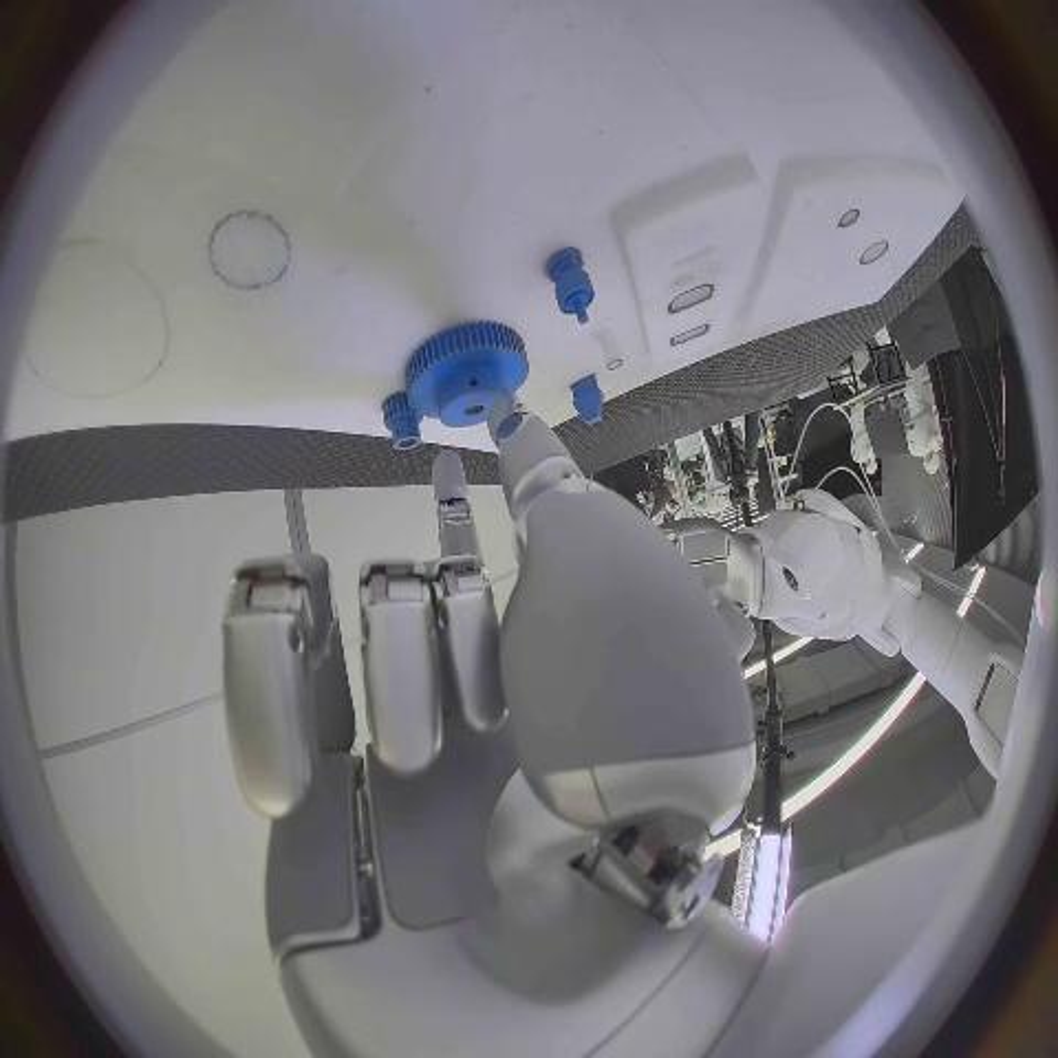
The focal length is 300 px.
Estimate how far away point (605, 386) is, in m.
0.222
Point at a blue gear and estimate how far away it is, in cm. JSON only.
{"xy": [457, 375], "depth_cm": 12.5}
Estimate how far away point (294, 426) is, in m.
0.137
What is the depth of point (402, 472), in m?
0.298
